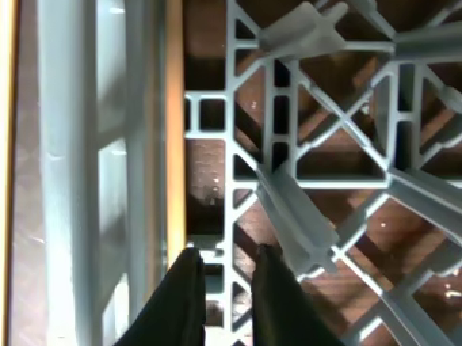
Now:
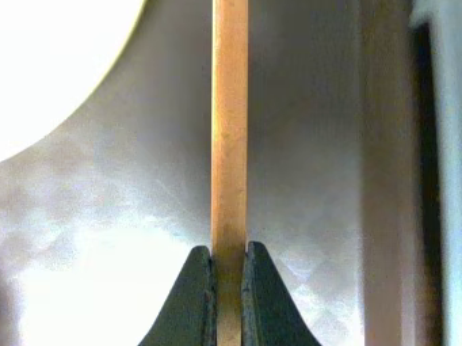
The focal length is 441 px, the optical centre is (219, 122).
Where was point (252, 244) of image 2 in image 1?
on the gripper
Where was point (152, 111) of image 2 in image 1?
out of view
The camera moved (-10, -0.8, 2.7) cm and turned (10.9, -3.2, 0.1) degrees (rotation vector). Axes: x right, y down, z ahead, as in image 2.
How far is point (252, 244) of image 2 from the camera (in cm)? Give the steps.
Same point in image 1: it moves with the camera, so can't triangulate
Depth: about 9.3 cm
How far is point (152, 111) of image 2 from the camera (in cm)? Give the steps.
Same point in image 1: out of view, so can't triangulate
Depth: about 16.8 cm
